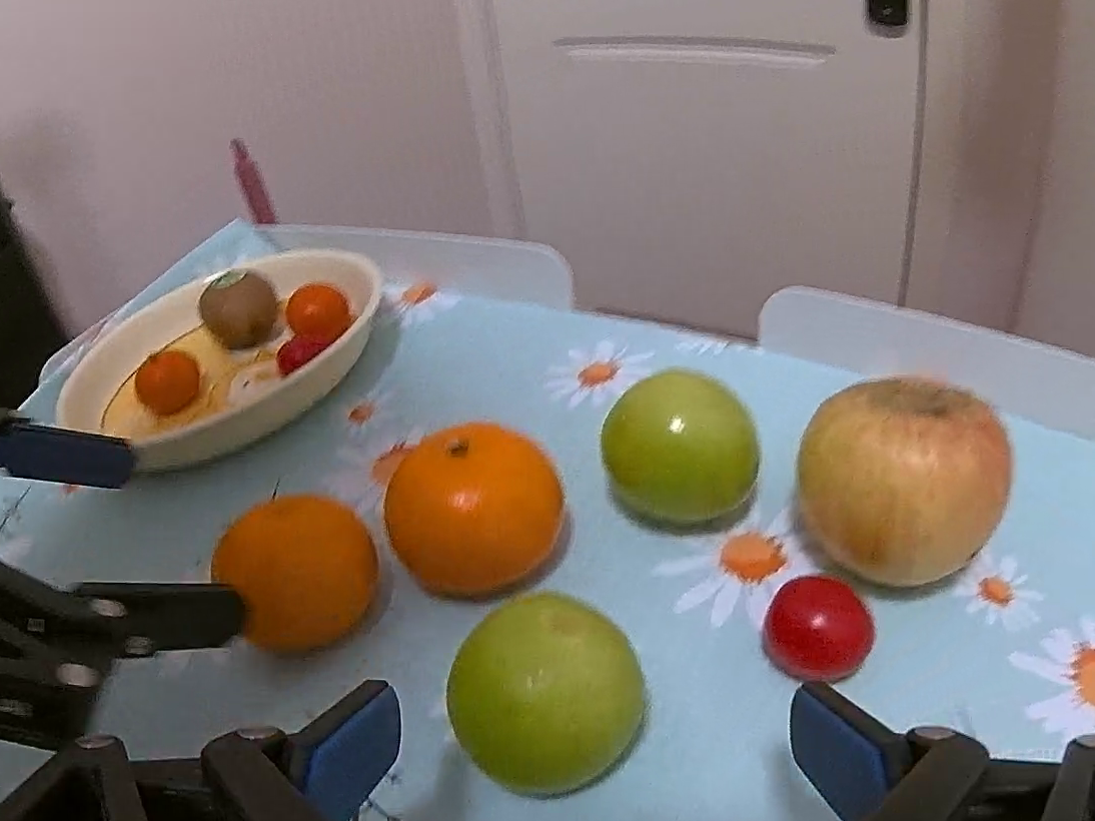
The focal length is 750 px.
Someone named the side of the green apple seen at [542, 684] that the red fruit seen at [816, 629] is on and got it wrong. Which side did they name, left or right?
=> left
Suppose each object is pasted where the other one was. Is the red fruit seen at [816, 629] now to the right or left of the green apple seen at [542, 684]?
=> left
Someone sees this photo reflected in a mirror. Which half, left or right, should they look at to find the part of the plate seen at [265, 394]?
=> right
If someone accidentally deleted half the image and the part of the plate seen at [265, 394] vanished, which half went, left or right?
=> left
